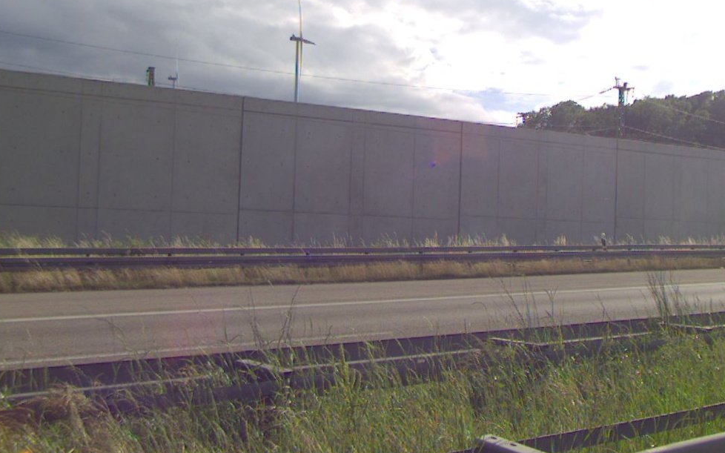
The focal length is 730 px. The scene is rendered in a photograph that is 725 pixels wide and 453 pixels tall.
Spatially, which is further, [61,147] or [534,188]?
[534,188]

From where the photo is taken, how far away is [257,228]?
86.2 ft

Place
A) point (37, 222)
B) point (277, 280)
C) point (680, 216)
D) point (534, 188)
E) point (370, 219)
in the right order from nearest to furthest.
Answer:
1. point (277, 280)
2. point (37, 222)
3. point (370, 219)
4. point (534, 188)
5. point (680, 216)

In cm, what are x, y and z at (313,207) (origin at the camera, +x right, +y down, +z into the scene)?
(-186, -68, 2749)

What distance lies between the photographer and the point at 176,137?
24646 millimetres

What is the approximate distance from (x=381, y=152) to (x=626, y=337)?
2362 centimetres

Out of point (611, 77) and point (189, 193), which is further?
point (611, 77)

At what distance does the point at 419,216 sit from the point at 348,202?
3.47 m

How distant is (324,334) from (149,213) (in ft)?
52.5

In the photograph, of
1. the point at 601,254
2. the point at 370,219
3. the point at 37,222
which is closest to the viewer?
the point at 37,222

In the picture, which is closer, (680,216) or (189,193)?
(189,193)

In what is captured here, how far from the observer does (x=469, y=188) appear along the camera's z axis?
31.6 m

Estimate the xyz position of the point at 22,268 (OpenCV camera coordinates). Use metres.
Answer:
(-7.80, 0.93, 16.79)

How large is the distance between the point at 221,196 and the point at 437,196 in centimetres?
954

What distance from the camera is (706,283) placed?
18.8 meters

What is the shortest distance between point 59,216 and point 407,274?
35.9ft

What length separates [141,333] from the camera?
972 cm

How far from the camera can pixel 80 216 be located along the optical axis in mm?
23032

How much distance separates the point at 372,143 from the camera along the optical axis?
28.8m

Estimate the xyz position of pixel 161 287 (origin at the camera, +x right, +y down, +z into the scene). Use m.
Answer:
(-4.52, 1.31, 16.48)

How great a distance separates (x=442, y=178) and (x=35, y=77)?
52.6 ft

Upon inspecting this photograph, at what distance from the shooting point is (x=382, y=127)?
95.4 ft

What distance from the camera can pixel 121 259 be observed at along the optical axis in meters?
17.8
